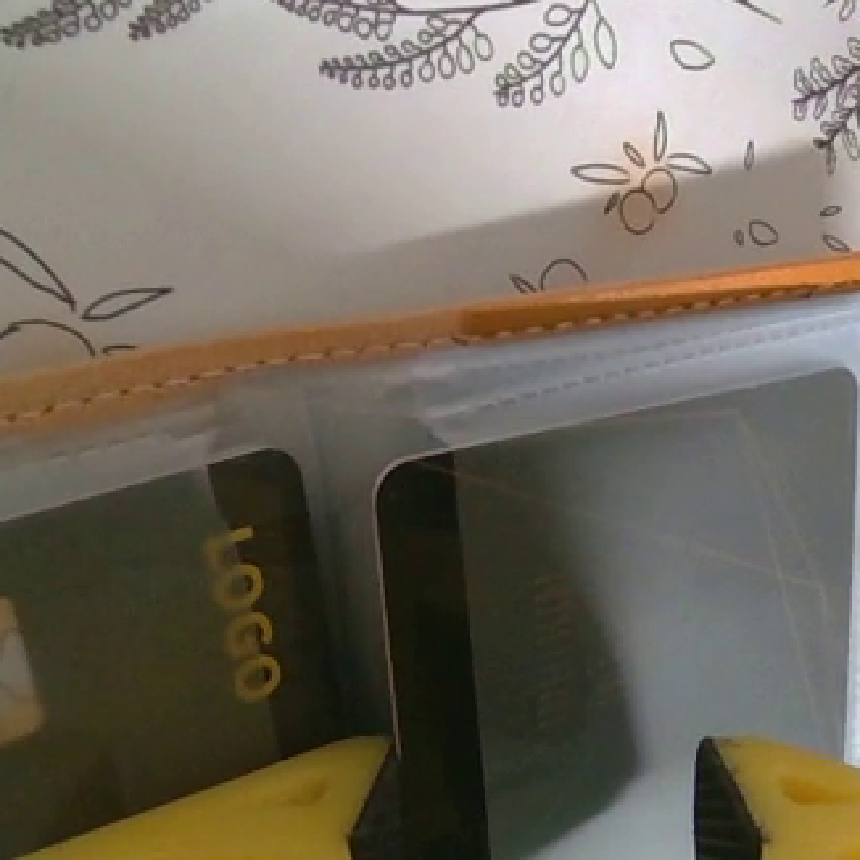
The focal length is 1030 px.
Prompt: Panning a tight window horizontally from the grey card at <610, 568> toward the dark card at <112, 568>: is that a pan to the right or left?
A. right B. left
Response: B

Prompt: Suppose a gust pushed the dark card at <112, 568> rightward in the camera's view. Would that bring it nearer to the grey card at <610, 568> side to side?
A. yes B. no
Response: A

